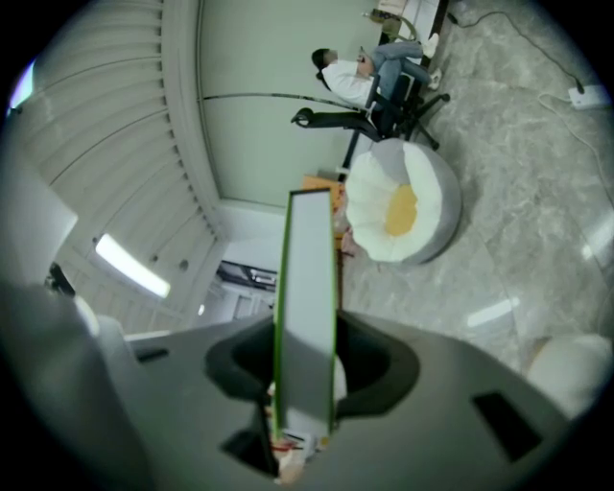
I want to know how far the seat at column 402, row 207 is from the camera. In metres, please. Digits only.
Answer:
0.87
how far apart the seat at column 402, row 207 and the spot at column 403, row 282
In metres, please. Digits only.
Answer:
0.58
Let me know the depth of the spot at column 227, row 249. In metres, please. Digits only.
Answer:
3.58
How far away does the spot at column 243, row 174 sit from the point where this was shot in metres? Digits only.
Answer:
2.06
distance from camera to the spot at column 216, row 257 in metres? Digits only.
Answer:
2.81
